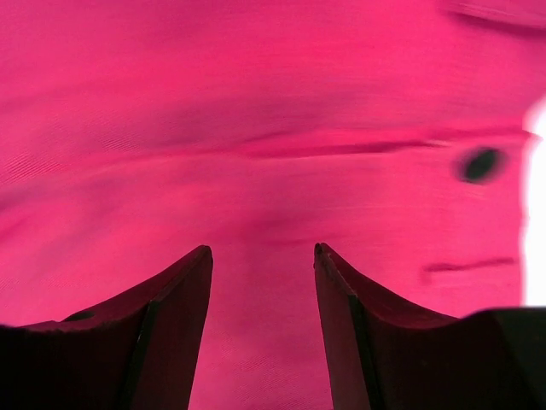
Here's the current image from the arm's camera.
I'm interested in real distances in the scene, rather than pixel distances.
- Next, the distance between pixel (34, 76) and pixel (219, 103). Tell me briefly.
- ~10.0 cm
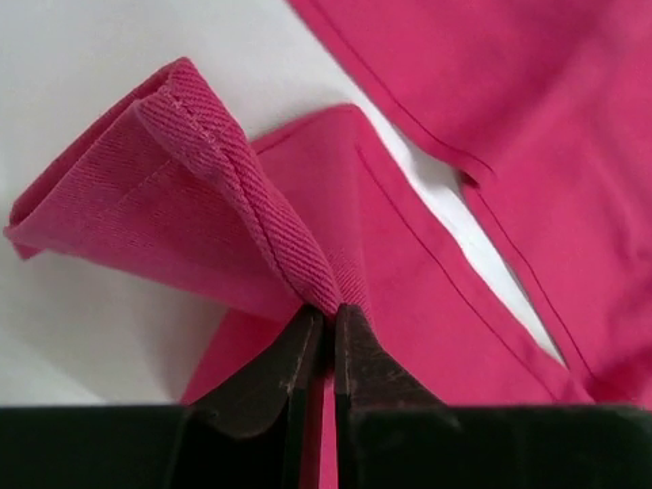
- Next, the distance between pixel (452, 31) and pixel (340, 337). Tell me briefly.
- ~29.8 cm
